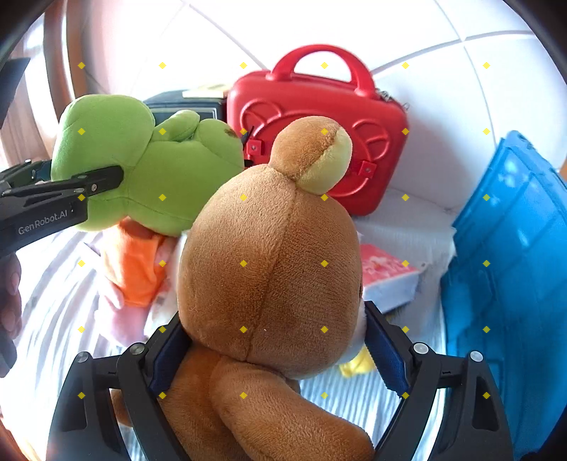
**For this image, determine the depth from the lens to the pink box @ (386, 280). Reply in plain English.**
I'd say 226 mm.

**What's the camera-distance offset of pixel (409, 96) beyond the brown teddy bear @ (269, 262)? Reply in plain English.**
Pixel (409, 96) is 259 mm farther back.

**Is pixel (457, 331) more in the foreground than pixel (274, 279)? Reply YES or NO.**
NO

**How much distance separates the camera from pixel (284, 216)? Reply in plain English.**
I'd say 76 mm.

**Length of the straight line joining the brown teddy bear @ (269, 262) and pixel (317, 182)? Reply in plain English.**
Estimated: 35 mm.

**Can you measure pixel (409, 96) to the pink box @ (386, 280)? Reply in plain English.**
Roughly 407 mm.

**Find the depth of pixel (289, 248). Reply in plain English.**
74 mm.

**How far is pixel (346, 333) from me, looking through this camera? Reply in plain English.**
Close to 81 mm.

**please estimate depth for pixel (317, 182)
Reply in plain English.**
80 mm.

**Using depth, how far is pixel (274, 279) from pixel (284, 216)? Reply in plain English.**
Around 22 mm.

